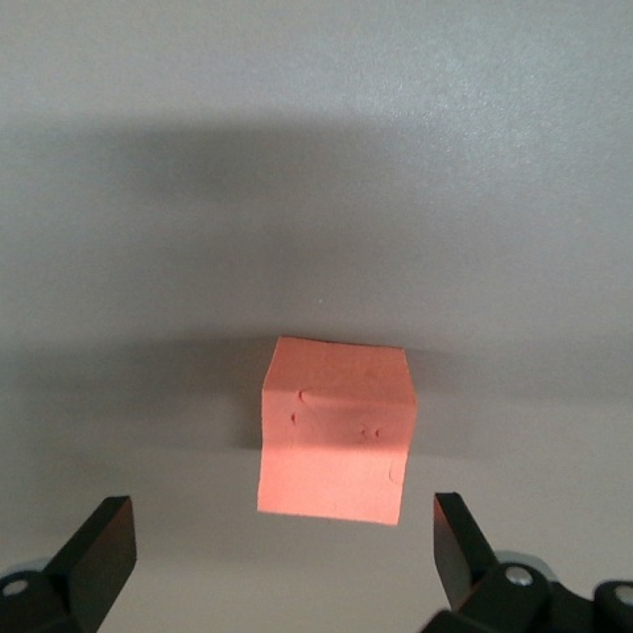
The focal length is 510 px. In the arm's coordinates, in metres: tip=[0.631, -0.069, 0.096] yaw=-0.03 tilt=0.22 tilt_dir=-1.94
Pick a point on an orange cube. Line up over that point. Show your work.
Orange cube: at (334, 430)
Going straight down, the gripper lands at: (300, 419)
Offset right in the image ≈ 0.014 m
Offset up in the image ≈ -0.006 m
Image right, in the arm's axes = (cos(yaw), sin(yaw)) = (cos(-0.03), sin(-0.03)) = (1.000, -0.030)
Image up, in the arm's axes = (-sin(yaw), cos(yaw)) = (0.030, 1.000)
Move = offset right × image right + offset up × image up = 0.014 × (1.000, -0.030) + (-0.006) × (0.030, 1.000) = (0.014, -0.006) m
Goal = tip + move = (0.631, -0.069) + (0.014, -0.006) = (0.645, -0.075) m
Length of the move = √(0.014² + (-0.006)²) = 0.015 m
Lined up to begin with (within 0.02 m)? 0.015 < 0.02, so yes
